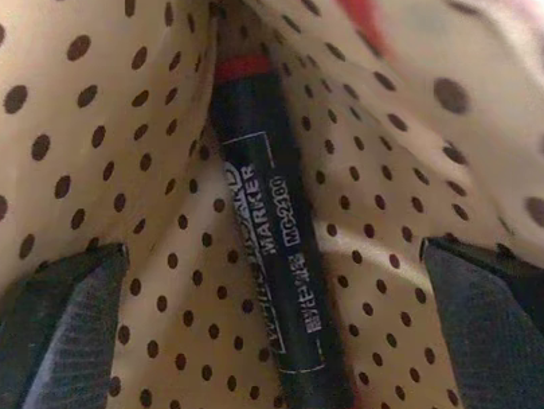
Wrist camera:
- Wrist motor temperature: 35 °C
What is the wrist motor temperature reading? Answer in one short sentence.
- The wrist motor temperature is 35 °C.
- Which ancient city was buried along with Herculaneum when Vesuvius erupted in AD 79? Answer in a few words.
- Pompeii, in Italy
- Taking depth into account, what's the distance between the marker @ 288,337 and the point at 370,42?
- 9.2 centimeters
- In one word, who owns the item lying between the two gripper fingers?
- Unknown
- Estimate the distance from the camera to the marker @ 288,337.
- 14.1 centimeters
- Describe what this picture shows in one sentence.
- A black whiteboard marker with a red end lies in folds of cream fabric with dark dots, with a dark gripper finger on each side.
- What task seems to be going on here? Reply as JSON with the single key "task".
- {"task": "reaching for a marker lying in folds of dotted fabric"}
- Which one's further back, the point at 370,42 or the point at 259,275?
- The point at 259,275
